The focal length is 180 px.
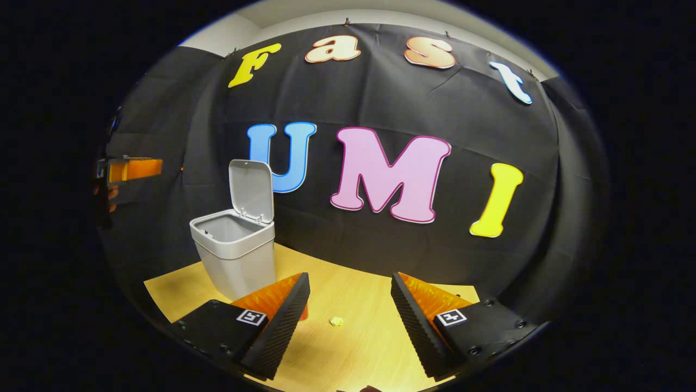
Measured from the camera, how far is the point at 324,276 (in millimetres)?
624

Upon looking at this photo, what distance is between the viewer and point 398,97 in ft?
1.493

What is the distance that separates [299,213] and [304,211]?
0.031m

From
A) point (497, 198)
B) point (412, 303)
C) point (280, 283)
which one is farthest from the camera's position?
point (497, 198)

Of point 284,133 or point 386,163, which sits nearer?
point 386,163

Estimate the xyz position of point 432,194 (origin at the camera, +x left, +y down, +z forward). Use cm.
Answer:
(-25.5, -2.6, 49.7)

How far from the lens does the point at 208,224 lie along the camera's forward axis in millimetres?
410

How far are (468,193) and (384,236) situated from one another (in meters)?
0.333

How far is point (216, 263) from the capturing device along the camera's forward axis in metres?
0.325

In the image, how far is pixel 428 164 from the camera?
1.569 feet

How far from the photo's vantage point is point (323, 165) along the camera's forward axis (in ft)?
1.937

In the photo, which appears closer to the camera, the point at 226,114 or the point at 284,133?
the point at 284,133

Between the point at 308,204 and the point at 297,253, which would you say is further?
the point at 297,253

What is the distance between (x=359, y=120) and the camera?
514 millimetres

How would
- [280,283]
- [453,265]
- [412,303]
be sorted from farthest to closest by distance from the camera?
[453,265], [280,283], [412,303]

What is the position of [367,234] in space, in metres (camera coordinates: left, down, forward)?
(-0.065, 0.137, 0.614)

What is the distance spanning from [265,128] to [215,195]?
0.549 m

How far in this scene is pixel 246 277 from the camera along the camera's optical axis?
1.170 feet

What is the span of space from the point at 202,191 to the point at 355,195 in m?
0.836

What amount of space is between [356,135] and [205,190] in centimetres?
86.1

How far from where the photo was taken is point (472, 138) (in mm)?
412

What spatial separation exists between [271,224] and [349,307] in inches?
15.24

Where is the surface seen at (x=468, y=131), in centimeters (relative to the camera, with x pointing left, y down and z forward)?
(-37.5, -25.0, 41.1)
